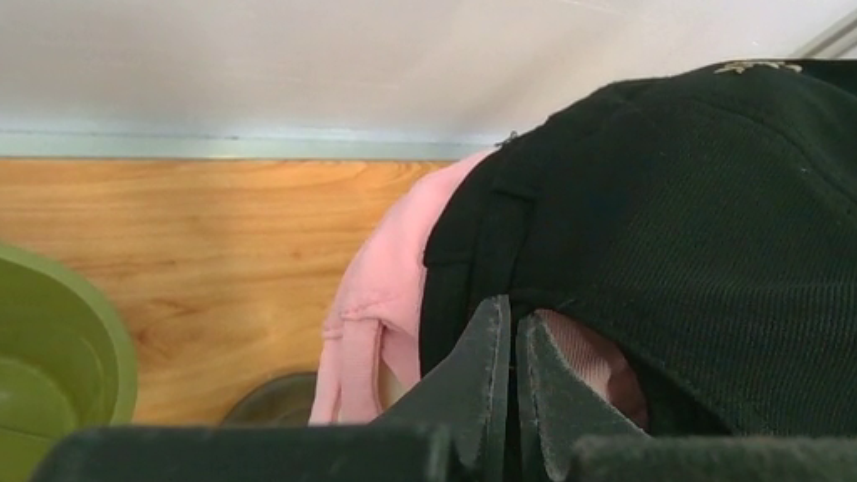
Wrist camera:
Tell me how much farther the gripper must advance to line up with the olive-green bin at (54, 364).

4.7 in

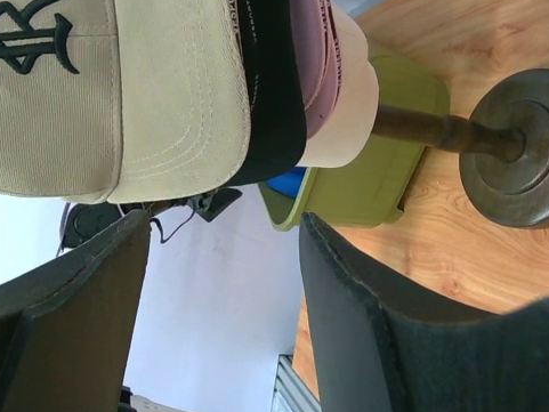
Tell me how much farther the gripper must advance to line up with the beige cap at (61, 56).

3.5 in

